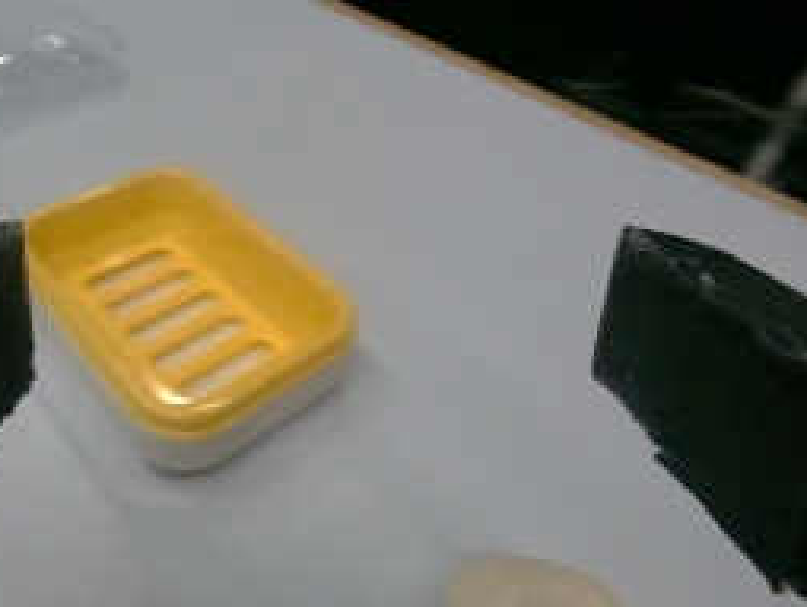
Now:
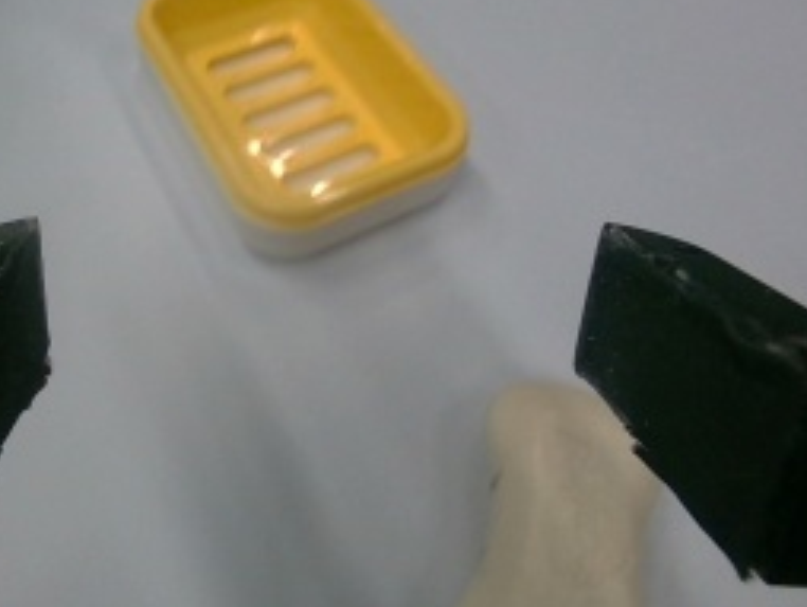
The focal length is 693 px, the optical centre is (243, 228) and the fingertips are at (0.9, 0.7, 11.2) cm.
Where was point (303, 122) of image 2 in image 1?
[190, 328]
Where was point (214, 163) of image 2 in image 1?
[105, 378]
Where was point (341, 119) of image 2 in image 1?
[228, 320]
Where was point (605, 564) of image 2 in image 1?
out of view
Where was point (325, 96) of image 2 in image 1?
[208, 301]
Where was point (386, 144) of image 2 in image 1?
[277, 338]
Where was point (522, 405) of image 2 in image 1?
[478, 585]
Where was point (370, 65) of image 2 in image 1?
[247, 265]
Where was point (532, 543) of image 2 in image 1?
out of view
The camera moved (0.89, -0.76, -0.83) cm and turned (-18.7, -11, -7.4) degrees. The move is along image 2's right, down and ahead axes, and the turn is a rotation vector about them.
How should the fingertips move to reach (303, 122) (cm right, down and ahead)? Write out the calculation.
Match in image 1: (190, 328)
Lens distortion: small
Without the rotation = (190, 328) rotated by (18.7, 11, 7.4) degrees = (327, 101)
Shift in x = 327 - 303 = 24 px
Pixels from centre = 327 - 243 = 84 px
Depth = (focal length * move right - pixels from centre * move ahead) / shift = (693 * 0.89 - 84 * (-0.83)) / 24 = (616.77 - (-69.72)) / 24 = 686.49 / 24 = 28.6 cm
Right of the camera = (x - centre x) * depth / focal length = (303 - 243) * 28.6 / 693 = 2.5 cm
Down from the camera = (y - centre y) * depth / focal length = (122 - 228) * 28.6 / 693 = -4.4 cm
Offset = (right, down, depth) - fingertips = (2.5, -4.4, 28.6) - (0.9, 0.7, 11.2) = (1.6, -5.1, 17.4) cm
Is that point where the fingertips would close? no
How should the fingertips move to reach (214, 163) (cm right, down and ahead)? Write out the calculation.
Match in image 1: (105, 378)
Lens distortion: small
Without the rotation = (105, 378) rotated by (18.7, 11, 7.4) degrees = (239, 139)
Shift in x = 239 - 214 = 25 px
Pixels from centre = 239 - 243 = -4 px
Depth = (focal length * move right - pixels from centre * move ahead) / shift = (693 * 0.89 - (-4) * (-0.83)) / 25 = (616.77 - 3.32) / 25 = 613.45 / 25 = 24.5 cm
Right of the camera = (x - centre x) * depth / focal length = (214 - 243) * 24.5 / 693 = -1.0 cm
Down from the camera = (y - centre y) * depth / focal length = (163 - 228) * 24.5 / 693 = -2.3 cm
Offset = (right, down, depth) - fingertips = (-1.0, -2.3, 24.5) - (0.9, 0.7, 11.2) = (-1.9, -3.0, 13.3) cm
Is that point where the fingertips would close? no
